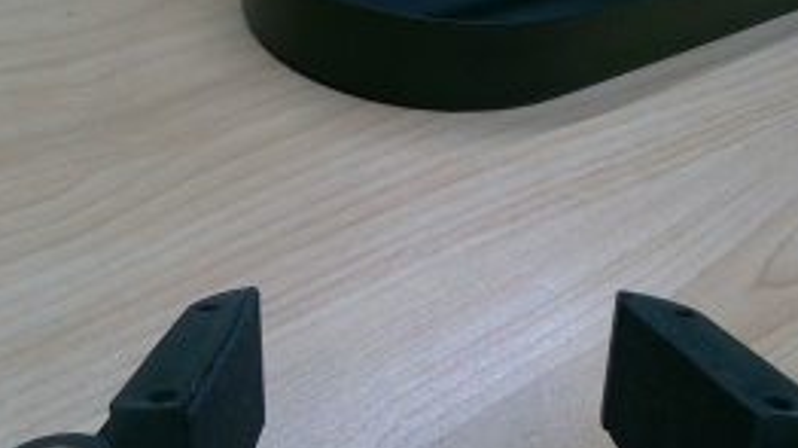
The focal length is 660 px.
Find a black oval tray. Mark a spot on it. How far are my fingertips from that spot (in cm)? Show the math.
Where the fingertips would meet: pixel (428, 346), depth ~ 11.4 cm
Black oval tray: pixel (458, 22), depth ~ 19.8 cm
Ahead = object depth - fingertip depth = 19.8 - 11.4 = 8.4 cm
Right of the fingertips ~ 1.6 cm
Down from the fingertips ~ -9.1 cm
Total distance = sqrt(ahead**2 + right**2 + down**2) = sqrt(8.4**2 + 1.6**2 + (-9.1)**2) = 12.5 cm
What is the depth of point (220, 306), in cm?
9.5
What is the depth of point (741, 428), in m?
0.07
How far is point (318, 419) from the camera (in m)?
0.14
